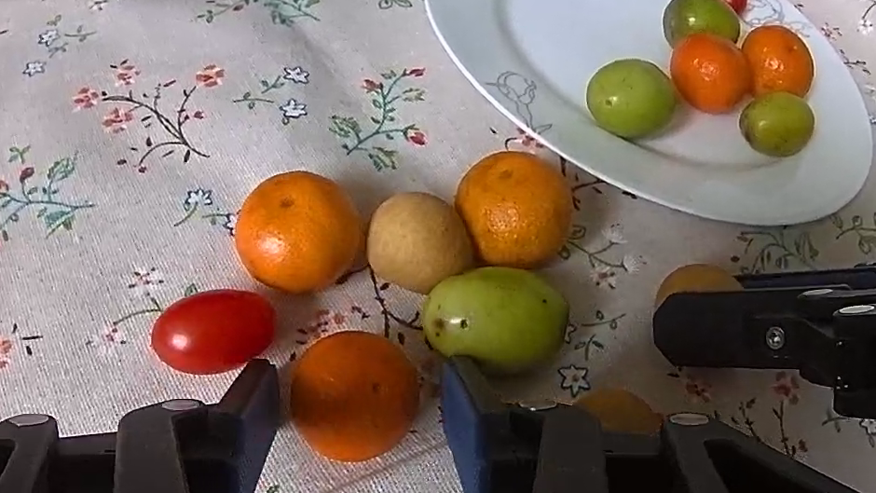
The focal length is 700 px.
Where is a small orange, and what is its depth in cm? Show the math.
Location: (355, 394)
Endpoints: (355, 331), (355, 462)
Apparent size = 462 − 331 = 131 px
Physical size ≈ 3.0 cm
Depth = focal length × physical size / apparent size = 700 × 3.0 / 131 = 16.0 cm
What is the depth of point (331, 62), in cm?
25.3
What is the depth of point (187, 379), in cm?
17.0
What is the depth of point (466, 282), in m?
0.17
